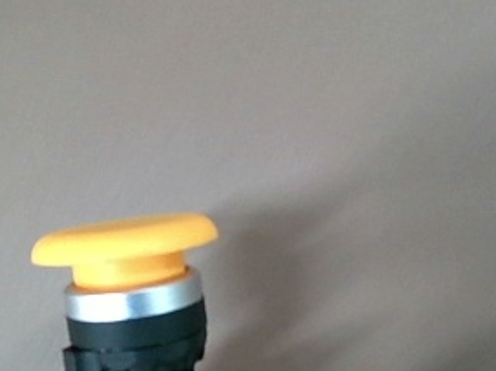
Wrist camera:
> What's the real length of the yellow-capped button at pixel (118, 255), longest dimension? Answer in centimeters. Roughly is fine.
3
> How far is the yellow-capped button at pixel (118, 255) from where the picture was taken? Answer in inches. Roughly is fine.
5
